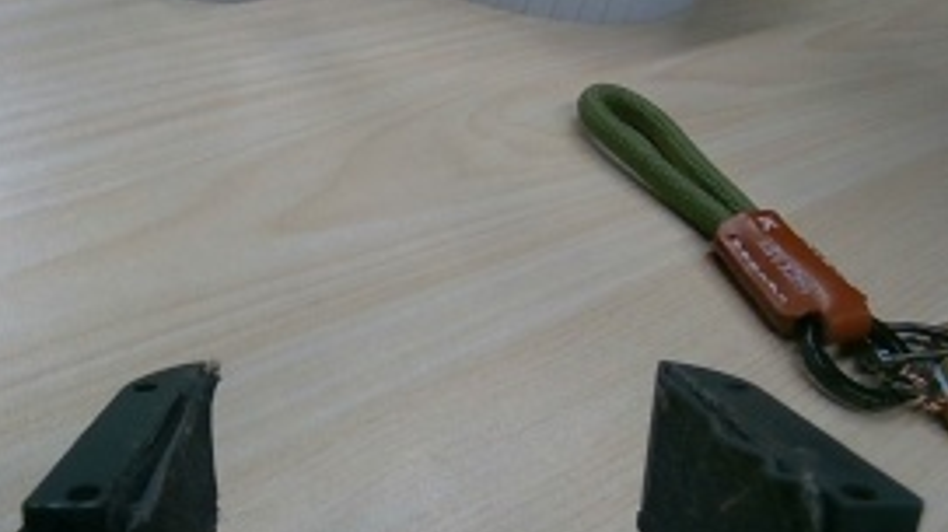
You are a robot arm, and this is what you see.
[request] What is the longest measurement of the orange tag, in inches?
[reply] 1.6
